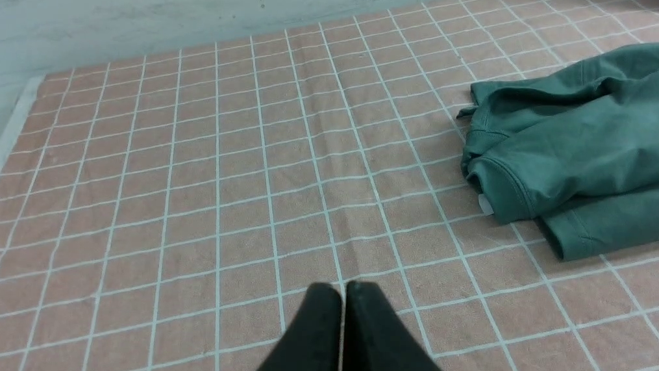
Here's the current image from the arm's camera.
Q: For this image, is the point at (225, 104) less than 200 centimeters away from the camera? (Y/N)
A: Y
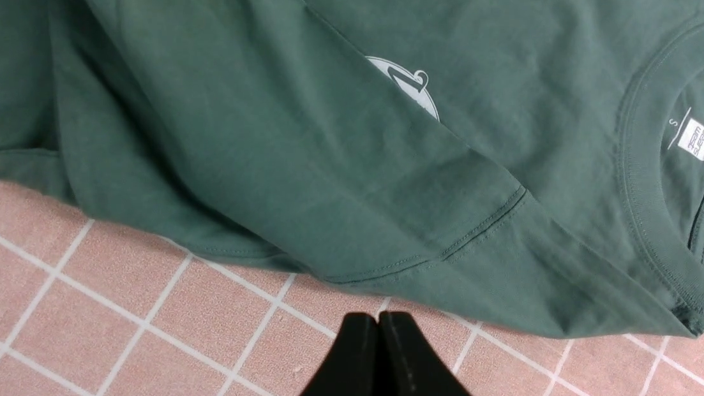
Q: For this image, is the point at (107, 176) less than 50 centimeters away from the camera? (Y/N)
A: Y
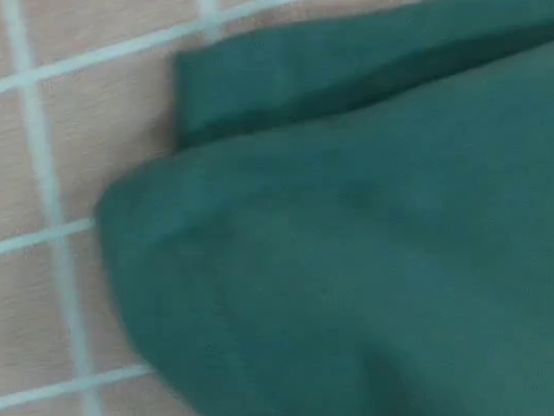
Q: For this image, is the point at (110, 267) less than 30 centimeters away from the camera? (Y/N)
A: Y
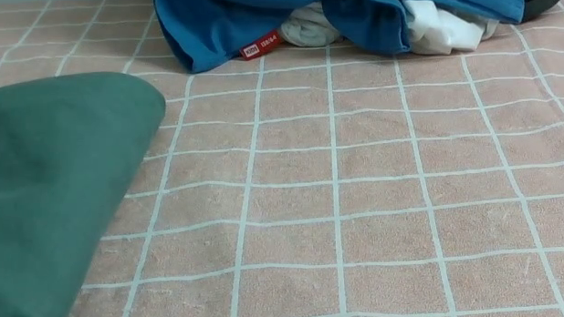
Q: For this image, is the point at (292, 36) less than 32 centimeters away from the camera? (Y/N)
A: N
